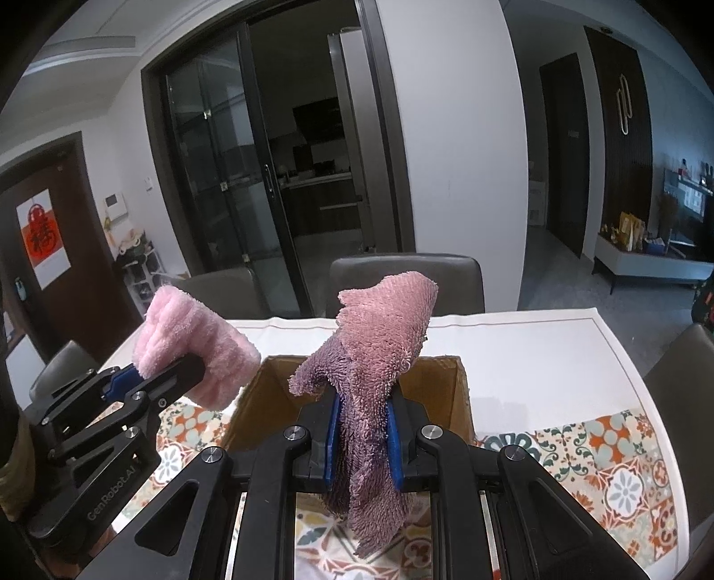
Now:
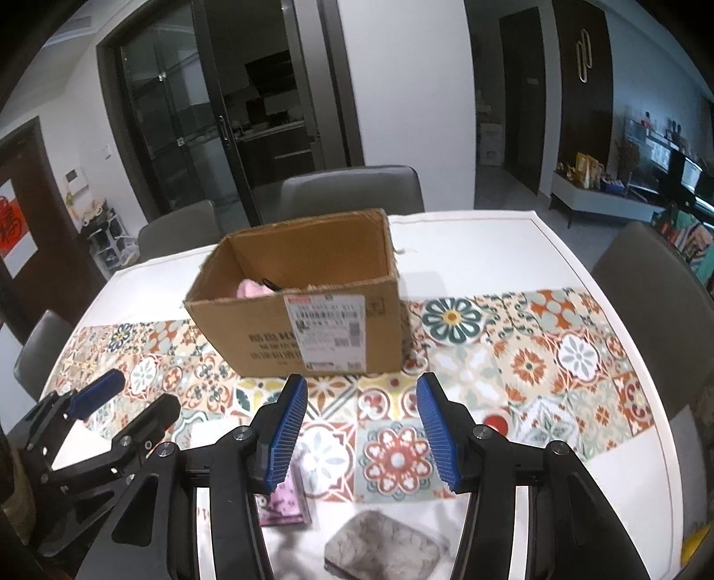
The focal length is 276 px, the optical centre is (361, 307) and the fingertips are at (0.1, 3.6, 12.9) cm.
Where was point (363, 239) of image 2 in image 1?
[434, 387]
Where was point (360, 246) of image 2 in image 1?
[431, 393]
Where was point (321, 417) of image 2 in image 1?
[364, 560]
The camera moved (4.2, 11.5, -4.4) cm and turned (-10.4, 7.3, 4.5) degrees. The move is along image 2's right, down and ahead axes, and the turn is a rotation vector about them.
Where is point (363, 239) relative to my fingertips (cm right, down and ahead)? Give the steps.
Match in image 1: (434, 387)
Lens distortion: small
With the camera's turn undone = (434, 387) rotated by (10.4, -7.3, -4.5) degrees = (399, 329)
Parallax in y = 329 − 239 = 90 px
Pixels from centre = 329 − 307 = 22 px
Depth = (focal length × move down − pixels from centre × move ahead) / parallax = (276 × 11.5 − 22 × (-4.4)) / 90 = (3174 − (-96.8)) / 90 = 3270.8 / 90 = 36.3 cm
Right of the camera ≈ 0.2 cm
Down from the camera ≈ -9.1 cm
Offset = (right, down, depth) − fingertips = (0.2, -9.1, 36.3) − (0.1, 3.6, 12.9) = (0.1, -12.7, 23.4) cm
Is that point where the fingertips would close? no
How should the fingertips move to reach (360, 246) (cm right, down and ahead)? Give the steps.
Match in image 1: (431, 393)
Lens distortion: small
With the camera's turn undone = (431, 393) rotated by (10.4, -7.3, -4.5) degrees = (397, 335)
Parallax in y = 335 − 246 = 89 px
Pixels from centre = 335 − 307 = 28 px
Depth = (focal length × move down − pixels from centre × move ahead) / parallax = (276 × 11.5 − 28 × (-4.4)) / 89 = (3174 − (-123.2)) / 89 = 3297.2 / 89 = 37.0 cm
Right of the camera ≈ -0.1 cm
Down from the camera ≈ -8.4 cm
Offset = (right, down, depth) − fingertips = (-0.1, -8.4, 37.0) − (0.1, 3.6, 12.9) = (-0.2, -12.0, 24.1) cm
Is that point where the fingertips would close? no
